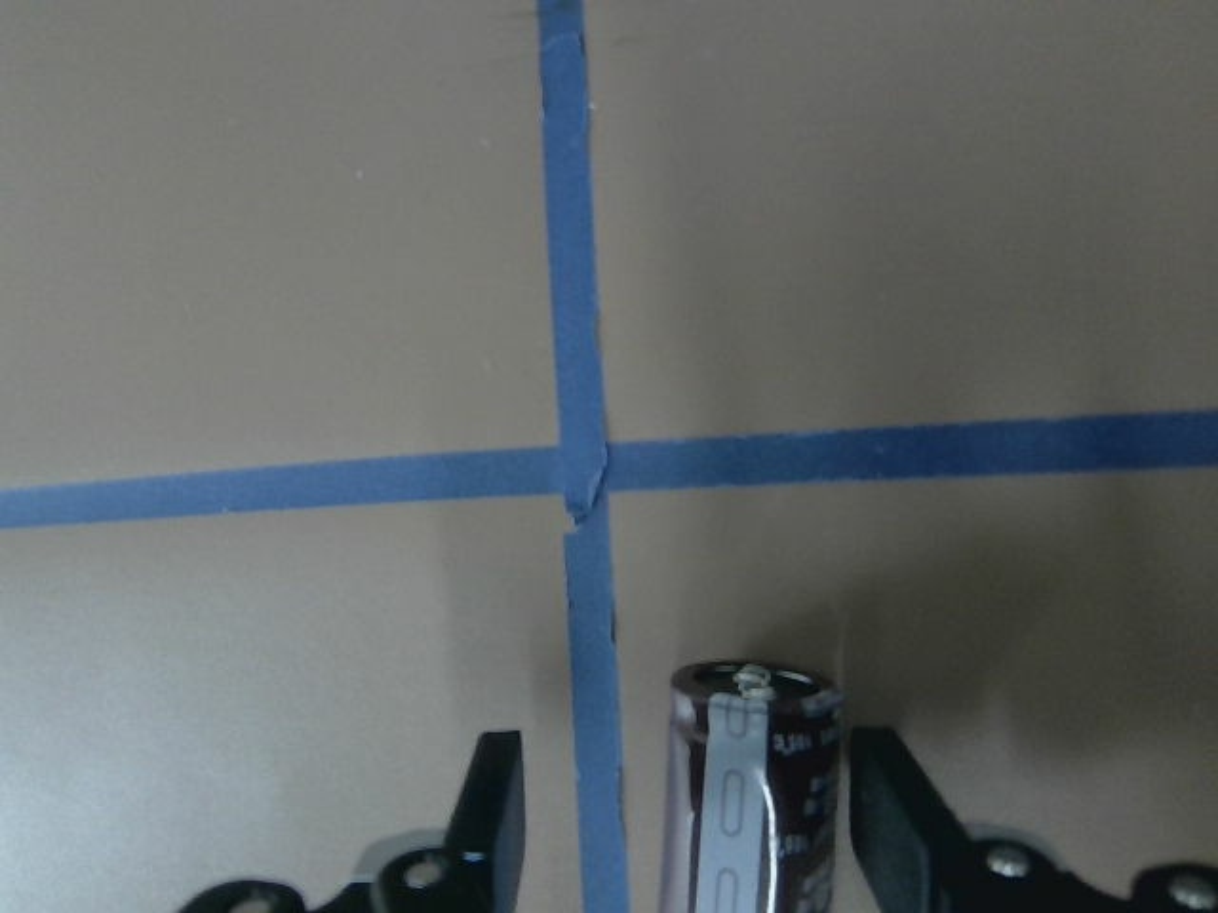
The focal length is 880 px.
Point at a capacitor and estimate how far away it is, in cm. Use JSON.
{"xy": [754, 733], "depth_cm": 14.2}
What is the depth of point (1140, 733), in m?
0.152
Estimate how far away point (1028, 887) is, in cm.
10.4
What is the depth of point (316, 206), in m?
0.195
